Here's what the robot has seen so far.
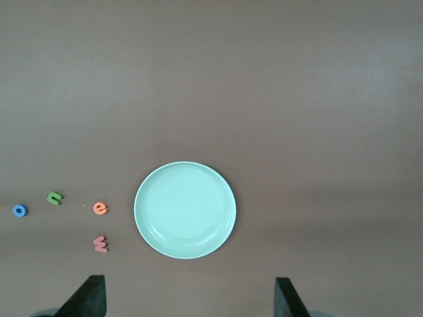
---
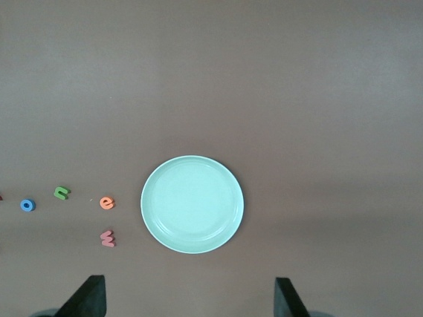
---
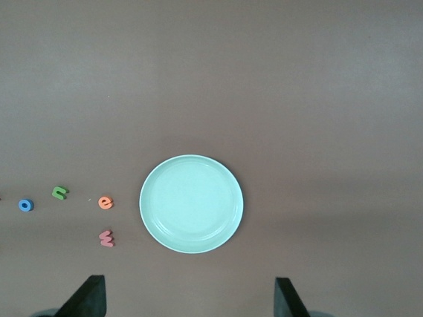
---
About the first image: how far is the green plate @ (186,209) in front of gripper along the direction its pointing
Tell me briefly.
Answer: 414 mm.
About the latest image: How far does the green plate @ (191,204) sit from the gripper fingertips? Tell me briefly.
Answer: Something like 409 mm.
